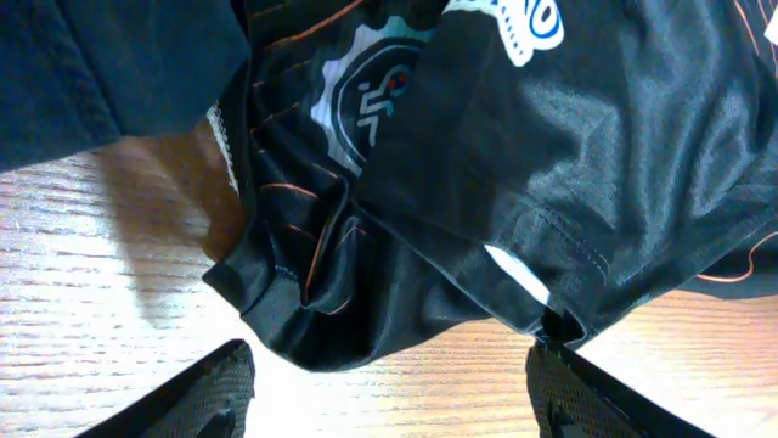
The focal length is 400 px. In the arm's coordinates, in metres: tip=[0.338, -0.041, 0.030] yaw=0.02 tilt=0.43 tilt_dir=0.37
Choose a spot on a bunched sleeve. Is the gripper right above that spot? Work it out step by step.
Bunched sleeve: pixel (304, 286)
Going straight down, the gripper lands at: (360, 318)
Offset right in the image ≈ -0.014 m
Offset up in the image ≈ 0.011 m
Image right, in the arm's axes = (cos(yaw), sin(yaw)) = (cos(0.02), sin(0.02)) = (1.000, 0.020)
Image up, in the arm's axes = (-sin(yaw), cos(yaw)) = (-0.020, 1.000)
Move = offset right × image right + offset up × image up = -0.014 × (1.000, 0.020) + 0.011 × (-0.020, 1.000) = (-0.014, 0.011) m
Goal = tip + move = (0.338, -0.041) + (-0.014, 0.011) = (0.324, -0.030) m
Distance to move = √((-0.014)² + 0.011²) = 0.018 m
Lined up (within 0.02 m)? 0.018 < 0.02, so yes
